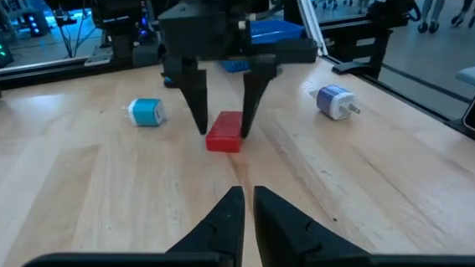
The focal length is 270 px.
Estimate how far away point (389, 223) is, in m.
0.191
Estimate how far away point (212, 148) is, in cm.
28.6
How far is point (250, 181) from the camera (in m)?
0.243
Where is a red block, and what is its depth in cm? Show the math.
Position in the image: (223, 139)
Edge pixels: (209, 131), (240, 131)
Span in the image = 240 - 209 = 31 px
Real span ≈ 3.2 cm
Depth = focal length * real span / span in the image = 270 * 3.2 / 31 = 27.9 cm
